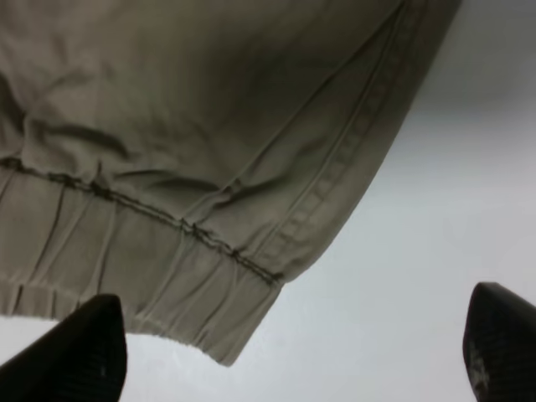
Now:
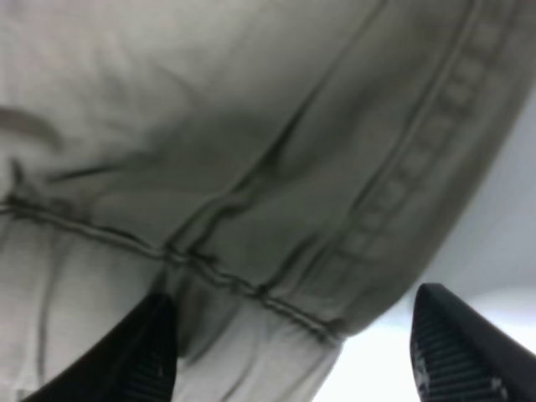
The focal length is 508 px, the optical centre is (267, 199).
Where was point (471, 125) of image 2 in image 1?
[359, 166]
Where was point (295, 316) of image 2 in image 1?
[254, 268]
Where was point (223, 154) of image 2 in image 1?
[220, 170]
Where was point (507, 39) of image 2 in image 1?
[378, 123]
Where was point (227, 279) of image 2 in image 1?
[216, 243]
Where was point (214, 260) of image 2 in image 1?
[209, 232]
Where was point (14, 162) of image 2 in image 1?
[99, 162]
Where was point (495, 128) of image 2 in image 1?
[371, 169]
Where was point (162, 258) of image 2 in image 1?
[179, 227]
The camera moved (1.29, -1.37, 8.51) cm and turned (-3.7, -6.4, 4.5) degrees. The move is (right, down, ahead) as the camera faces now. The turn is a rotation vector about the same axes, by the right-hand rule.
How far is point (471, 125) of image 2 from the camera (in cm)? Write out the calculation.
Same point in image 1: (359, 166)
Lens distortion: small
With the camera's turn undone = (359, 166) rotated by (3.7, 6.4, -4.5) degrees = (416, 122)
Parallax in x = 416 - 471 = -55 px
Pixels from centre = 416 - 267 = 149 px
Depth = (focal length * move right - pixels from centre * move ahead) / parallax = (508 * 1.29 - 149 * 8.51) / (-55) = (655.32 - 1267.99) / (-55) = -612.67 / (-55) = 11.1 cm
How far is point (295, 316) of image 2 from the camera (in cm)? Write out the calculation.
Same point in image 1: (254, 268)
Lens distortion: small
With the camera's turn undone = (254, 268) rotated by (3.7, 6.4, -4.5) degrees = (315, 234)
Parallax in y = 234 - 316 = -82 px
Pixels from centre = 234 - 199 = 35 px
Depth = (focal length * move down - pixels from centre * move ahead) / parallax = (508 * (-1.37) - 35 * 8.51) / (-82) = (-695.96 - 297.85) / (-82) = -993.81 / (-82) = 12.1 cm
